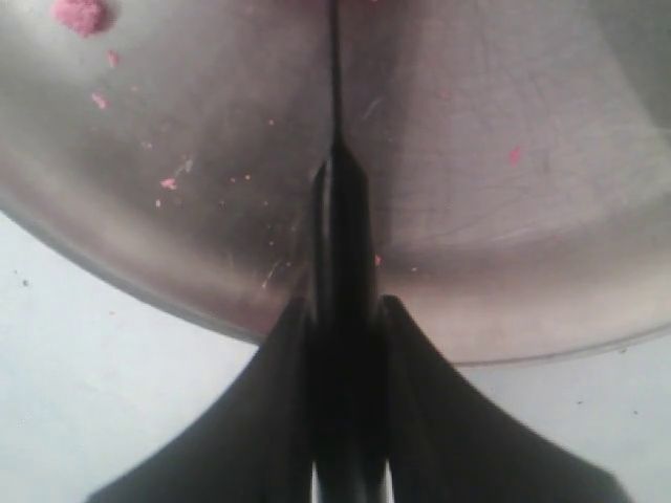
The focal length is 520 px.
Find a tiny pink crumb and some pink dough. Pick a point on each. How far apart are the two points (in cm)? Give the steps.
Tiny pink crumb: at (99, 100), depth ≈ 11.8 cm
Pink dough: at (82, 16), depth ≈ 11.3 cm
Difference in the image plane ≈ 1.7 cm
Depth difference = 11.8 - 11.3 = 0.5 cm
Total distance = √(difference in the image plane² + depth difference²) = √(1.7² + 0.5²) = 1.8 cm
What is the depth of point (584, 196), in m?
0.12
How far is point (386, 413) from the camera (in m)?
0.08
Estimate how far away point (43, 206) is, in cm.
11.7
